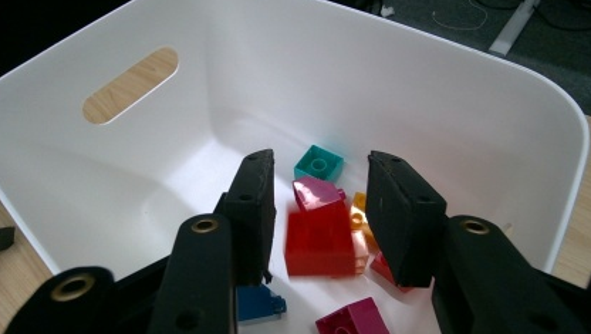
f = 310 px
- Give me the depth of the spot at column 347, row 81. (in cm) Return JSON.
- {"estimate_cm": 21.1}
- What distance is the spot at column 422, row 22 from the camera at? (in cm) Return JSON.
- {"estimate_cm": 147.2}
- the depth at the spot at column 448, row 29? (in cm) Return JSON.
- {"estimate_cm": 142.3}
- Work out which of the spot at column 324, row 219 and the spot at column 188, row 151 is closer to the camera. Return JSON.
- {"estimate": "spot at column 324, row 219"}
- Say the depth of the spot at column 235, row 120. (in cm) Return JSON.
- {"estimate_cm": 31.5}
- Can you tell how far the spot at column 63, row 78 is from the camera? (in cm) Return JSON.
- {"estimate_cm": 19.3}
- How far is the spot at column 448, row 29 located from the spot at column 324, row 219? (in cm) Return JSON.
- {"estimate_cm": 154.5}
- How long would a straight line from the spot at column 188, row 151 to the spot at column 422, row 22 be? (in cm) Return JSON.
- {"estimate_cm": 153.2}
